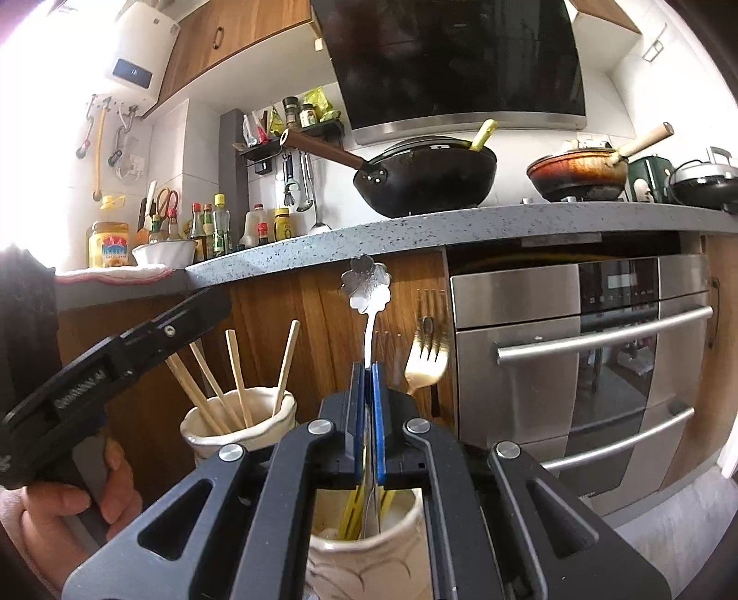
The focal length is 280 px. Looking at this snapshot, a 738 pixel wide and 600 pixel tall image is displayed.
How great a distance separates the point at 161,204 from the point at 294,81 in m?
0.677

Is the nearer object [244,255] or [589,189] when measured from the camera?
[244,255]

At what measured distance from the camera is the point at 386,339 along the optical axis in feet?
1.323

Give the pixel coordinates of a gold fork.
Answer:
[427, 365]

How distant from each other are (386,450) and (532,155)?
3.552 ft

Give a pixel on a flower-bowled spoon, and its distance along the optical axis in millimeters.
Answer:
(368, 296), 146 millimeters

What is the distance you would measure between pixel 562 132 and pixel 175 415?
4.629 feet

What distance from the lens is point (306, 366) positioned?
44.2 centimetres

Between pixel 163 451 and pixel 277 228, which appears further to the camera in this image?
pixel 277 228

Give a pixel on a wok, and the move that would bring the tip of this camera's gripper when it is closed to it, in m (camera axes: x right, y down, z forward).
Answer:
(429, 180), offset (0.127, -0.281, 0.394)

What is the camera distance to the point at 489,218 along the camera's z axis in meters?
0.323

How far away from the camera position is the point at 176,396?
41.9 centimetres

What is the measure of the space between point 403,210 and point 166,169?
910mm

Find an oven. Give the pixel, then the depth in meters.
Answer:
[581,360], 0.336 meters

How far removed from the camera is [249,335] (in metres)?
0.461

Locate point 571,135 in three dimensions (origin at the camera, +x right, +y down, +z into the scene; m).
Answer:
(0.778, -0.630, 0.719)

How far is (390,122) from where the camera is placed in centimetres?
81.4

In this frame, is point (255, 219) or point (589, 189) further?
point (255, 219)

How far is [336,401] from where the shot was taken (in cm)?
9.8

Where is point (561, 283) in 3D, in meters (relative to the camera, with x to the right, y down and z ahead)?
(0.277, -0.027, 0.333)

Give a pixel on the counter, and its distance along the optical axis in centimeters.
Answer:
(461, 222), 33.2 centimeters

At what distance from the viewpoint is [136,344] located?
0.091m
